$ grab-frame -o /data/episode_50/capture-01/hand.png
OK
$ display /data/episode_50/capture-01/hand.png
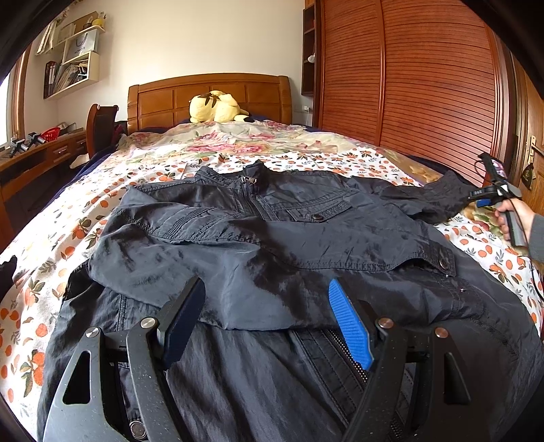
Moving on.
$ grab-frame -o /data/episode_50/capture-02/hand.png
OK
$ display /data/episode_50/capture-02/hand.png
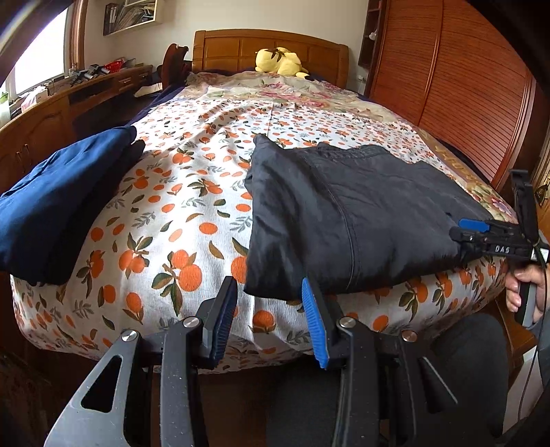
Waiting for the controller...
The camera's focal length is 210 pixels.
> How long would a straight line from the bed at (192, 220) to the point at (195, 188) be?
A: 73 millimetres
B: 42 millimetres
A
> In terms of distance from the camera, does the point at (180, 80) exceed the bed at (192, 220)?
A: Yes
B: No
A
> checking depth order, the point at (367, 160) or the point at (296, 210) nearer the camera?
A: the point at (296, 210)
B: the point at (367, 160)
A
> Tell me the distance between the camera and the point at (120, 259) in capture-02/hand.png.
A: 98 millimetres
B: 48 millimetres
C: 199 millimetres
C
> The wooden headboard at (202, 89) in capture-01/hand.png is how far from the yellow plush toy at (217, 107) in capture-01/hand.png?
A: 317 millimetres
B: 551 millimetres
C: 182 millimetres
A
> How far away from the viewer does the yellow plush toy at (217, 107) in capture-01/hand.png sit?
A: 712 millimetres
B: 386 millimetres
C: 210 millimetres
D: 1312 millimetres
D
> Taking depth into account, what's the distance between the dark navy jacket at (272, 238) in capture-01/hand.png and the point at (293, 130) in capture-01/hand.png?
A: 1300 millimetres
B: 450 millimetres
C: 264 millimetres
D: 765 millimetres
A
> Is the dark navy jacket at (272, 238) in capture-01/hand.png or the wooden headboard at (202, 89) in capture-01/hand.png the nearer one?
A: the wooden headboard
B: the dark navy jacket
B
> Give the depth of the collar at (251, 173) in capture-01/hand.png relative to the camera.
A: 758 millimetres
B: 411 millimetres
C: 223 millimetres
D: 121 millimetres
B
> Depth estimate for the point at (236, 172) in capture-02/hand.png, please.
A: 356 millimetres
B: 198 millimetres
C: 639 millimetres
A
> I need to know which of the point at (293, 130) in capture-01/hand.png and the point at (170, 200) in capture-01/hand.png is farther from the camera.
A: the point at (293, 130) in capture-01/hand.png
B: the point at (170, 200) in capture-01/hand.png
A
